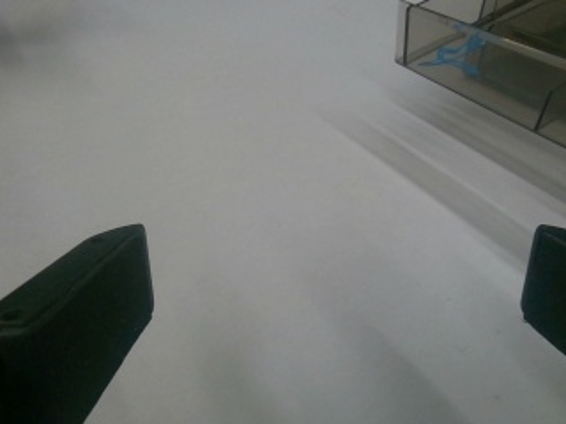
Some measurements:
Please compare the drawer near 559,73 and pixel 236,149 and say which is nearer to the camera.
the drawer near 559,73
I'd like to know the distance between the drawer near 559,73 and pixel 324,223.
around 10.1 cm
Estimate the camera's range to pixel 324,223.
around 16.9 cm
